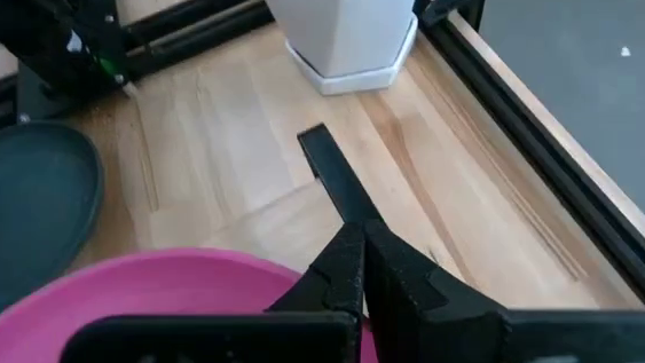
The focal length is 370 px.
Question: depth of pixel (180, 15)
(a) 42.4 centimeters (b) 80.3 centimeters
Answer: a

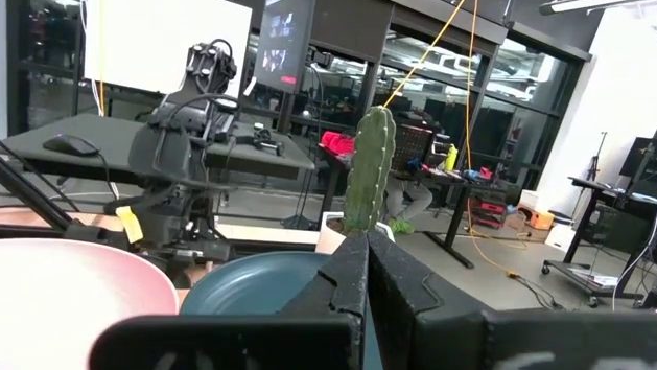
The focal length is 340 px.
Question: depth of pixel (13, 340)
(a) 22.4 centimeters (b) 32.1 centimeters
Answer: a

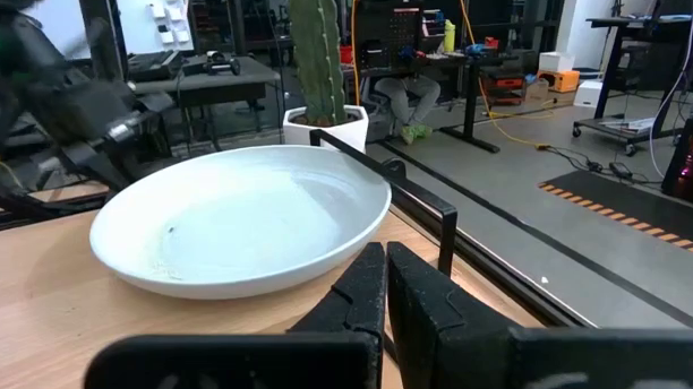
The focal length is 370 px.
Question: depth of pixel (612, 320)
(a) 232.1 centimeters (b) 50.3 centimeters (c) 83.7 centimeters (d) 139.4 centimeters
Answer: d

